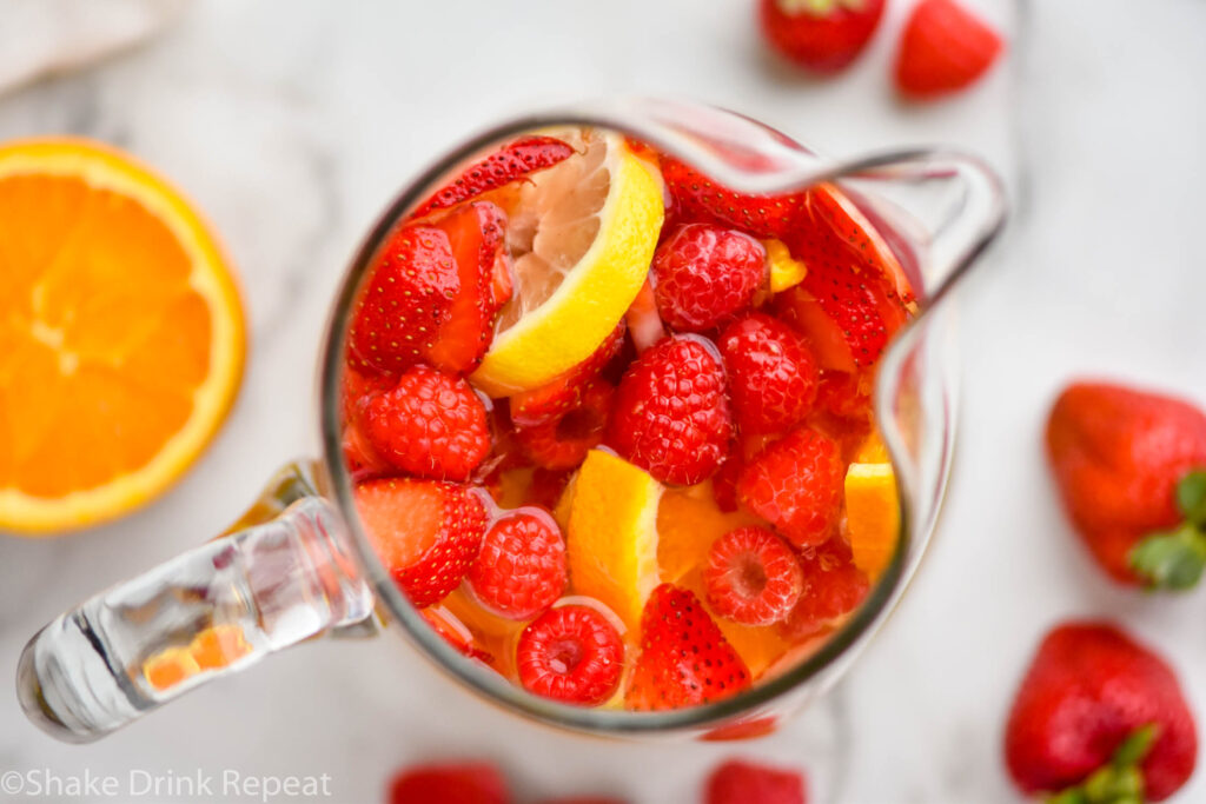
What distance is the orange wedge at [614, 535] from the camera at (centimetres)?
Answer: 32.6 cm
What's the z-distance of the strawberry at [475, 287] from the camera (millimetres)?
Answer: 330 mm
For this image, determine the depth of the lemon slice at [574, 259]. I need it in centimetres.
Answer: 32.7 cm
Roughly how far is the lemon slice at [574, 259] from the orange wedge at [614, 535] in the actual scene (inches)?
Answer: 2.1 in
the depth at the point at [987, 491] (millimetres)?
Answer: 418 mm
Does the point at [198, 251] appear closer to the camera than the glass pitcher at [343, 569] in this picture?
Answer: No
